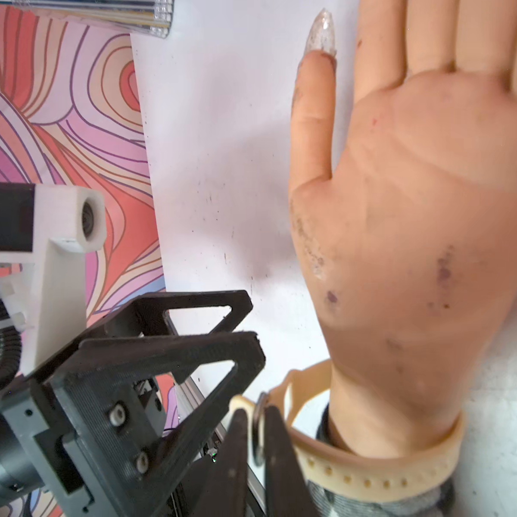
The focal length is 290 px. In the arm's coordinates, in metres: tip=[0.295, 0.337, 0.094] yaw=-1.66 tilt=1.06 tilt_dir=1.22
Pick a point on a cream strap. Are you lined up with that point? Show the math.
Cream strap: pixel (370, 480)
Going straight down, the gripper lands at: (352, 383)
Gap right in the picture: about 0.021 m
Gap up in the picture: about -0.015 m
Picture right, in the arm's axes = (cos(yaw), sin(yaw)) = (cos(-1.66), sin(-1.66)) = (-0.089, -0.996)
Picture up, in the arm's axes = (-sin(yaw), cos(yaw)) = (0.996, -0.089)
Move = gap right * picture right + gap up * picture up = 0.021 * (-0.089, -0.996) + (-0.015) * (0.996, -0.089) = (-0.017, -0.020) m
New position = tip + move = (0.295, 0.337) + (-0.017, -0.020) = (0.278, 0.317) m
Distance to move = sqrt((-0.017)^2 + (-0.020)^2) = 0.026 m
Lined up (within 0.02 m)? 0.026 >= 0.02, so no
